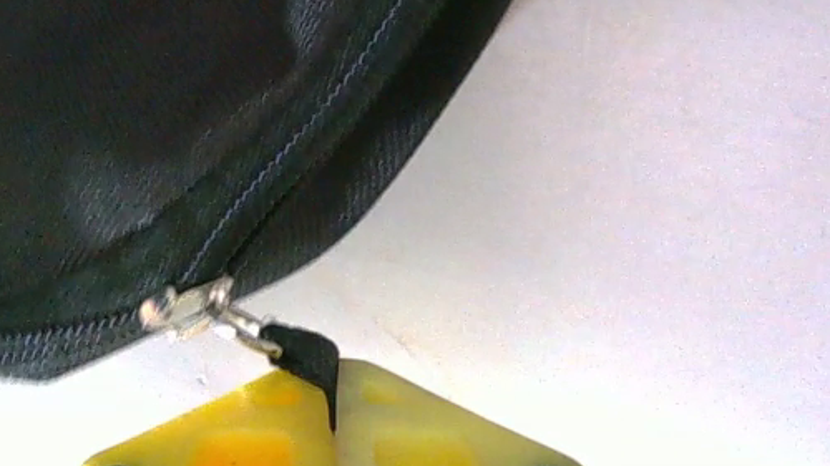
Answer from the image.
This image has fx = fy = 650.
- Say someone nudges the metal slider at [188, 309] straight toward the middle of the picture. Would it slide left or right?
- right
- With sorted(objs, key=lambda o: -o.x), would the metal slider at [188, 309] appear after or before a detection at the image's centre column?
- after
